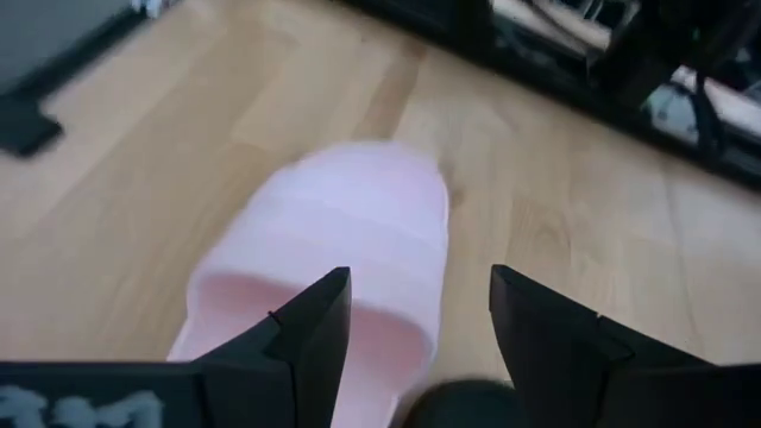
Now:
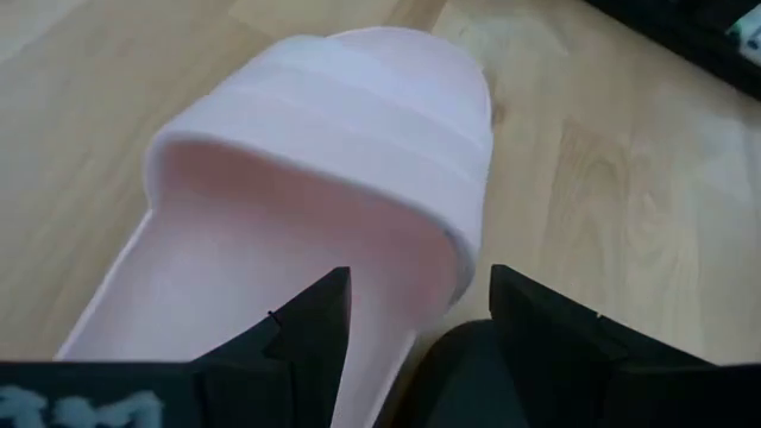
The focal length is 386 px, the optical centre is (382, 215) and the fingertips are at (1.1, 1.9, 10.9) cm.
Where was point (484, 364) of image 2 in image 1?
[455, 415]
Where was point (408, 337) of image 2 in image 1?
[391, 402]
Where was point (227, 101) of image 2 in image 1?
[244, 238]
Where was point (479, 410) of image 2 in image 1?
out of view
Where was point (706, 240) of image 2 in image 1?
[638, 286]
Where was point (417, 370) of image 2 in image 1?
[403, 426]
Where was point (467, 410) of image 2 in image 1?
out of view
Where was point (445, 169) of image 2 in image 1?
[410, 272]
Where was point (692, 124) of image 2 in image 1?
[620, 181]
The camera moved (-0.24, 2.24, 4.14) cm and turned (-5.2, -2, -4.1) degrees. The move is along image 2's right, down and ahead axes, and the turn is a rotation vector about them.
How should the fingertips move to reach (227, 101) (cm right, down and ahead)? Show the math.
Same point in image 1: (244, 238)
Lens distortion: small
With the camera's turn undone = (244, 238) rotated by (5.2, 2, 4.1) degrees = (259, 194)
Parallax in y = 194 - 101 = 93 px
Pixels from centre = 194 - 215 = -21 px
Depth = (focal length * move down - pixels from centre * move ahead) / parallax = (386 * 2.24 - (-21) * 4.14) / 93 = (864.64 - (-86.94)) / 93 = 951.58 / 93 = 10.2 cm
Right of the camera = (x - centre x) * depth / focal length = (227 - 382) * 10.2 / 386 = -4.1 cm
Down from the camera = (y - centre y) * depth / focal length = (101 - 215) * 10.2 / 386 = -3.0 cm
Offset = (right, down, depth) - fingertips = (-4.1, -3.0, 10.2) - (1.1, 1.9, 10.9) = (-5.2, -4.9, -0.7) cm
Is that point where the fingertips would close? no
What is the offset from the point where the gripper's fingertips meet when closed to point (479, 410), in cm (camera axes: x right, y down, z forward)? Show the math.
Same point in image 1: out of view, so can't triangulate
Depth ≈ 10.7 cm
Right of the camera = (x - centre x) * depth / focal length = (479 - 382) * 10.7 / 386 = 2.7 cm
Down from the camera = (y - centre y) * depth / focal length = (410 - 215) * 10.7 / 386 = 5.4 cm
Offset = (right, down, depth) - fingertips = (2.7, 5.4, 10.7) - (1.1, 1.9, 10.9) = (1.6, 3.5, -0.2) cm
Is that point where the fingertips would close? no
